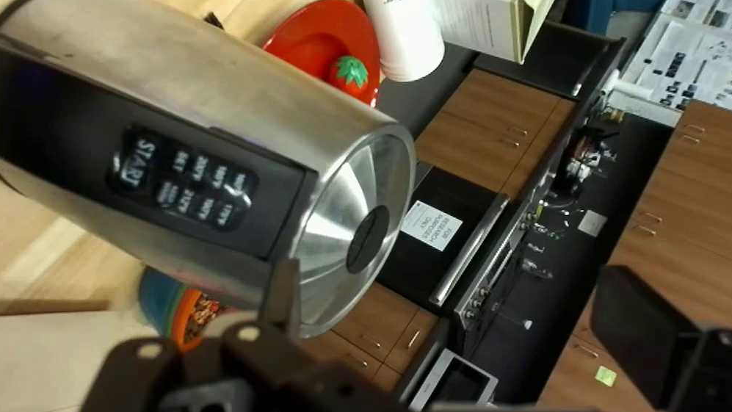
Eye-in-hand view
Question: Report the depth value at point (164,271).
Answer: around 0.3 m

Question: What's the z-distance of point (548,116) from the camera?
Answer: around 3.9 m

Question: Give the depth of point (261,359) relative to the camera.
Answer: around 0.1 m

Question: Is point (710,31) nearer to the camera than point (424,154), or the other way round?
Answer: point (424,154)

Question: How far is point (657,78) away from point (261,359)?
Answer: around 5.2 m

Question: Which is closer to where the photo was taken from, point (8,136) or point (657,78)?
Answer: point (8,136)

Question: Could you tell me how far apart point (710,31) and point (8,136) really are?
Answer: around 5.7 m

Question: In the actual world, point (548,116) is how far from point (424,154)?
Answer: around 0.9 m

